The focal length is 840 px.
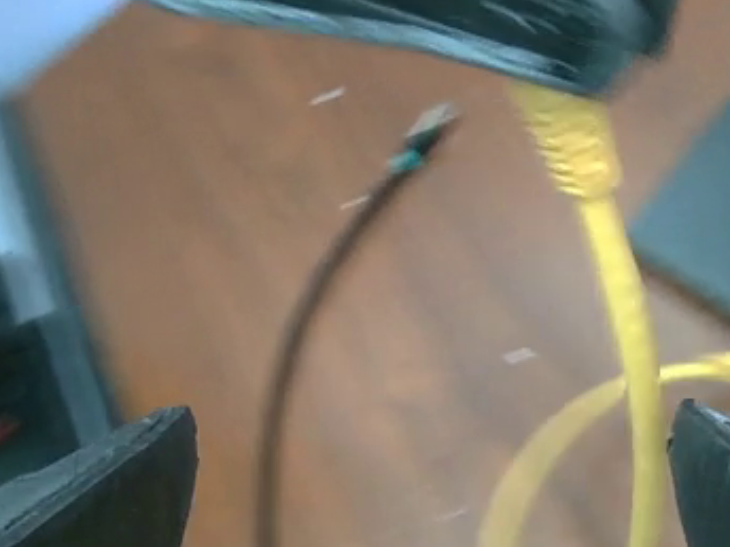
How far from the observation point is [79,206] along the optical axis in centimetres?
63.4

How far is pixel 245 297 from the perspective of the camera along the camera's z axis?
535 mm

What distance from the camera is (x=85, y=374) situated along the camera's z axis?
0.567 m

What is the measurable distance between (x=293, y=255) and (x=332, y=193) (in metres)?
0.046

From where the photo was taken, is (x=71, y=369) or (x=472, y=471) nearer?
(x=472, y=471)

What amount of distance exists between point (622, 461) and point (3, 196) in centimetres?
50.9

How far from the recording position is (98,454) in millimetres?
117

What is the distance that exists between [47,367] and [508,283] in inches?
12.65

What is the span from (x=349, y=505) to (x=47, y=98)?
1.445 feet

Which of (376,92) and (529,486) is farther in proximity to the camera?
(376,92)

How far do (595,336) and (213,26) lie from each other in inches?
15.23

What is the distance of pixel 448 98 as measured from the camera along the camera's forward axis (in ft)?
1.718

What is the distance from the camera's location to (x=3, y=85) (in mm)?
746

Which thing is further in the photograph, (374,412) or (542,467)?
(374,412)

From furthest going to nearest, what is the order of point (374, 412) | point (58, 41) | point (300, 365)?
point (58, 41) → point (300, 365) → point (374, 412)

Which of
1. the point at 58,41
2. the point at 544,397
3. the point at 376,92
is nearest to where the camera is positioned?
the point at 544,397

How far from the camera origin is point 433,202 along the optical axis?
0.500 m

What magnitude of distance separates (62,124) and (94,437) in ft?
0.883

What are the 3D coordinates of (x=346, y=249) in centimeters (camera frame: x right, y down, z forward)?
(-1.0, -1.4, 51.4)

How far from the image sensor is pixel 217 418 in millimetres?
509

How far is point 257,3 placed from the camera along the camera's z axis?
0.132m

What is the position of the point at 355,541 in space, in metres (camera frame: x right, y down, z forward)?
(-0.005, 0.143, 0.440)

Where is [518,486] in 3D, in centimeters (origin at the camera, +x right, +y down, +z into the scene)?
(7.8, 10.8, 41.2)
